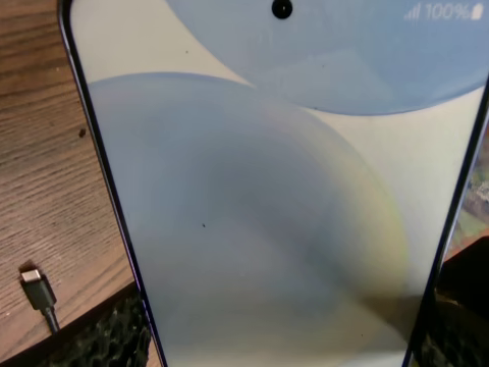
Q: how much do we translate the arm in the plane at right angles to the fingers to target the phone
Give it in centimeters.
A: About 0.1 cm right and 5.7 cm up.
